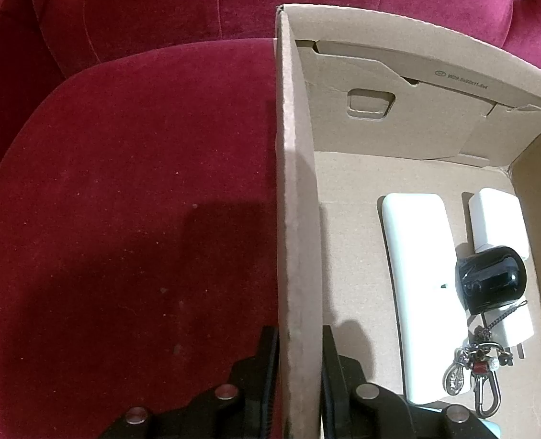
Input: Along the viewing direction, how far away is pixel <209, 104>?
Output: 0.25 meters.
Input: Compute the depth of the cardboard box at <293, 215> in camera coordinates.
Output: 0.07 meters.
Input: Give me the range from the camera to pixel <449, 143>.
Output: 0.19 meters.
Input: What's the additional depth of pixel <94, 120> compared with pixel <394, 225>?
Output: 0.09 meters.
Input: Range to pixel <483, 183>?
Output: 0.20 meters.
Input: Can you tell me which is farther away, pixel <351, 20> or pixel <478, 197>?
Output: Pixel <478, 197>.
